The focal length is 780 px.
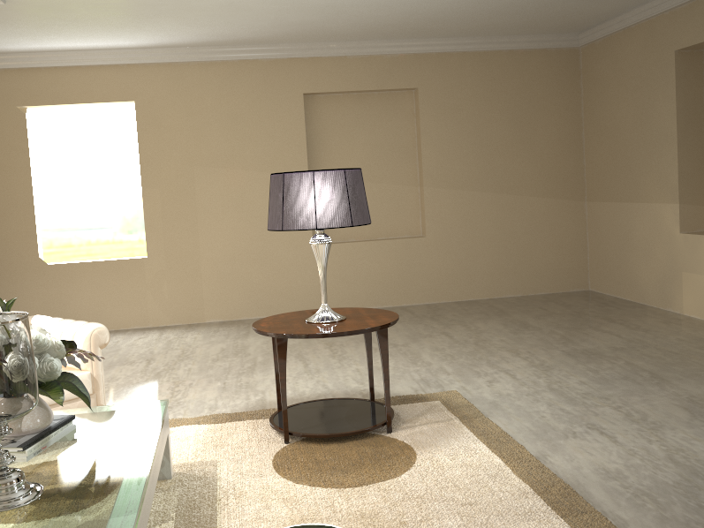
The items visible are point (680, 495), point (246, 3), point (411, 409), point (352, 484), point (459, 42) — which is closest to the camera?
point (680, 495)

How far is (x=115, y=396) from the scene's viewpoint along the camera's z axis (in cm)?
444

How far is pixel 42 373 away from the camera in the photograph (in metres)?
2.53

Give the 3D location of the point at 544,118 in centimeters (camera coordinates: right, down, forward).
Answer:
(176, -133, 717)

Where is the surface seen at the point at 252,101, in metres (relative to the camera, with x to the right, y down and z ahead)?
(-0.86, -1.41, 6.73)

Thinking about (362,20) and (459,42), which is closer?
(362,20)

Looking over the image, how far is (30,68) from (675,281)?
542 centimetres

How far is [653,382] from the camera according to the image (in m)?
4.10

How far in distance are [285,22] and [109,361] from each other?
280 centimetres

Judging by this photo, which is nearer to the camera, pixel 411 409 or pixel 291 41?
pixel 411 409

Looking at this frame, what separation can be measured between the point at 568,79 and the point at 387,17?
7.04 ft

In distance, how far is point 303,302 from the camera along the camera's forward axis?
696 centimetres

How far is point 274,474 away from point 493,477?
0.83m

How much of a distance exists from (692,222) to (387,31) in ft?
9.26

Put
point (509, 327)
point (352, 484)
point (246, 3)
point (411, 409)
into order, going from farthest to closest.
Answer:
point (509, 327)
point (246, 3)
point (411, 409)
point (352, 484)

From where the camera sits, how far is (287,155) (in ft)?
22.4

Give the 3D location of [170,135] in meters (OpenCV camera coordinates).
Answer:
(-1.56, -1.10, 6.64)

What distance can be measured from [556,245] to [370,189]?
1812 millimetres

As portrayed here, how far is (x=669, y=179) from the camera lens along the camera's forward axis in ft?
19.5

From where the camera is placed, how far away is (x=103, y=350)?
5.81 meters

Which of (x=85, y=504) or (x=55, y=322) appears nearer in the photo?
(x=55, y=322)

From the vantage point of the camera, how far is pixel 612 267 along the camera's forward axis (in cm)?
692

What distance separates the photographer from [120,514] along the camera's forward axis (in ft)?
20.0
